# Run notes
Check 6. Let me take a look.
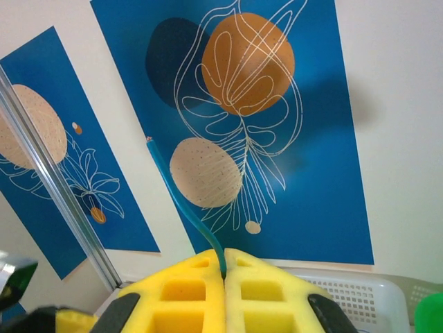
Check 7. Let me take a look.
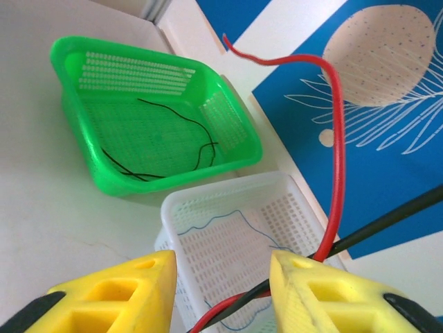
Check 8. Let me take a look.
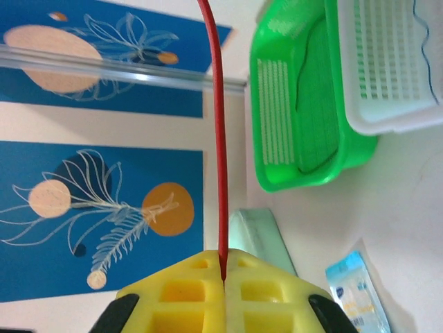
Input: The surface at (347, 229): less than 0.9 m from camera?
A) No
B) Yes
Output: B) Yes
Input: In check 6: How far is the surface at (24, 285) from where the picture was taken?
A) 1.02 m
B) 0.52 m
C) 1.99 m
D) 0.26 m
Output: D) 0.26 m
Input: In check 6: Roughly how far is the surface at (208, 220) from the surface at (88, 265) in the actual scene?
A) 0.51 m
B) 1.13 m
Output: A) 0.51 m
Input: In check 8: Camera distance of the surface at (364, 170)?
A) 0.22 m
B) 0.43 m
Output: B) 0.43 m
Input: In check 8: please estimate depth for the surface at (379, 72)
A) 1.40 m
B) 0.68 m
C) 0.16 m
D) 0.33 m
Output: D) 0.33 m
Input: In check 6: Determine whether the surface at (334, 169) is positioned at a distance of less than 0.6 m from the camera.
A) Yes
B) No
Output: A) Yes
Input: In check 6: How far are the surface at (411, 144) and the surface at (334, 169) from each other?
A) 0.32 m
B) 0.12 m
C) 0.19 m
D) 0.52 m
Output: B) 0.12 m
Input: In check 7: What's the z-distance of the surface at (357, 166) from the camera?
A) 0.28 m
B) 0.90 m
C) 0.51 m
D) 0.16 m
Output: C) 0.51 m
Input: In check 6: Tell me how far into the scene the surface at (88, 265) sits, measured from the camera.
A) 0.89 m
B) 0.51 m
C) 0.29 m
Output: A) 0.89 m
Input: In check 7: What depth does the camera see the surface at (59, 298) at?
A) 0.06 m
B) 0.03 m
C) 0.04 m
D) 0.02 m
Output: A) 0.06 m
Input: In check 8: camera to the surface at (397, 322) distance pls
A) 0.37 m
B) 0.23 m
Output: A) 0.37 m
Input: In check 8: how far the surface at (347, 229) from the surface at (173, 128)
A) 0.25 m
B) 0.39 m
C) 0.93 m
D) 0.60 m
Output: D) 0.60 m
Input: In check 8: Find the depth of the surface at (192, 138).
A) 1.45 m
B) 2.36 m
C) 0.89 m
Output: C) 0.89 m
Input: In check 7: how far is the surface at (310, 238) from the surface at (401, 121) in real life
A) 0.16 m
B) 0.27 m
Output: B) 0.27 m
